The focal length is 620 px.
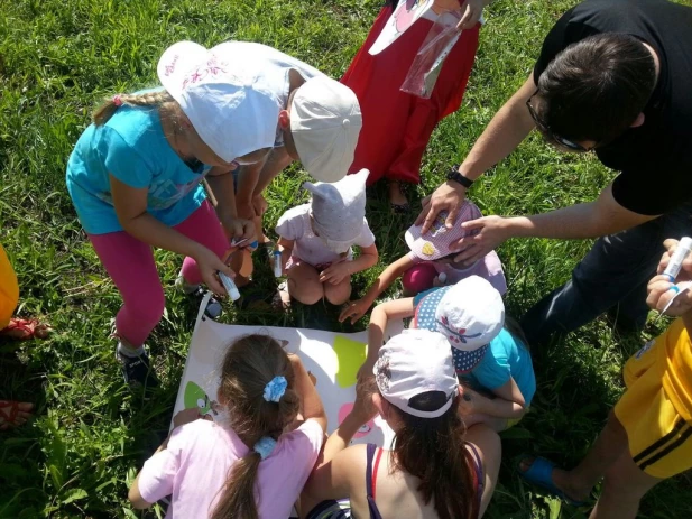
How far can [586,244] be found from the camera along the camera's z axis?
2981mm

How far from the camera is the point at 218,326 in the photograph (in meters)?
2.58

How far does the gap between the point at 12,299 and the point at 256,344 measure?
955 mm

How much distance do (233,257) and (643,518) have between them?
1875mm

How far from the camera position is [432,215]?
252cm

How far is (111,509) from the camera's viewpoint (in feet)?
7.02

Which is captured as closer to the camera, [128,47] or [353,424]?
[353,424]

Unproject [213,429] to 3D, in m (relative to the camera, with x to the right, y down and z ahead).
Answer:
(-0.39, 0.50, 1.83)

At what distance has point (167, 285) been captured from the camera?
2659 mm

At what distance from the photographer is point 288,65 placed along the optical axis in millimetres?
2115

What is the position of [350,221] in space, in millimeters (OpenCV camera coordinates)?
(17, -143, 2346)

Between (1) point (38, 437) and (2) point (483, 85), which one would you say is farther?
(2) point (483, 85)

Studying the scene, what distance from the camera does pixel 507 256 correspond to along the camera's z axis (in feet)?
9.62

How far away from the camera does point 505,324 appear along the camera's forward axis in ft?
7.89

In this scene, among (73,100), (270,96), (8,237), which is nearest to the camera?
(270,96)

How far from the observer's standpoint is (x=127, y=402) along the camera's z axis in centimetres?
236

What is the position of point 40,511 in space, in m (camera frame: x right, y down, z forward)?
(-1.02, 0.84, 2.09)

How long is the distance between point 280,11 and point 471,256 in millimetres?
2122

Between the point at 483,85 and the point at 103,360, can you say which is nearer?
the point at 103,360

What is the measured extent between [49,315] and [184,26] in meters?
1.82

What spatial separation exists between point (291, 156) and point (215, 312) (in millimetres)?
818

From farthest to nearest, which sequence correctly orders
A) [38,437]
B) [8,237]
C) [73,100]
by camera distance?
1. [73,100]
2. [8,237]
3. [38,437]

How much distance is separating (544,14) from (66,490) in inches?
149
